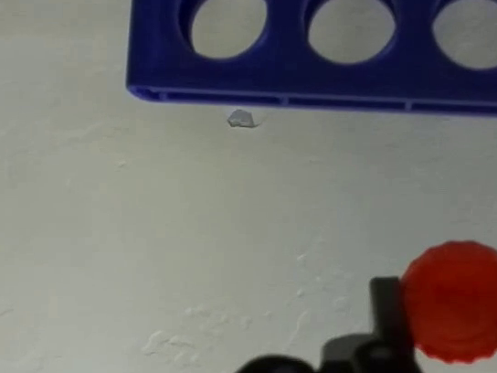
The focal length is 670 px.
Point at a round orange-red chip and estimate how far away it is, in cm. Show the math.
Location: (460, 282)
Endpoints: (448, 242), (479, 358)
Span in the image = sqrt((479 - 448)^2 + (358 - 242)^2) = 120 px
Physical span: about 2.8 cm
Distance from the camera = focal length * physical span / span in the image = 670 * 2.8 / 120 = 15.6 cm
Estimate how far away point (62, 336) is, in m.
0.31
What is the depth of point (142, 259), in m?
0.32
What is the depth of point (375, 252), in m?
0.33
